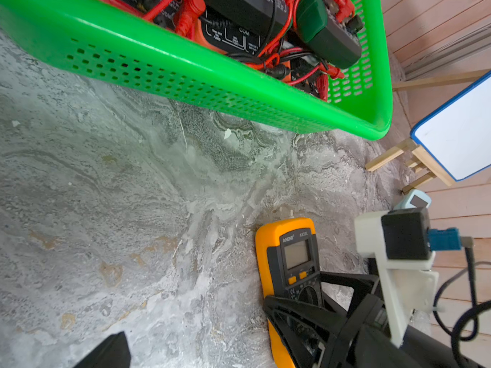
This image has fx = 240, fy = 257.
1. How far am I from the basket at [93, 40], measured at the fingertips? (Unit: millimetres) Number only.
120
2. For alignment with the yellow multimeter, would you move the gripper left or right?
right
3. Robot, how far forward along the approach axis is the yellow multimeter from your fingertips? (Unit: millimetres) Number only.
135
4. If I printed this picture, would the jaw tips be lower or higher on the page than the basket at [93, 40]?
lower
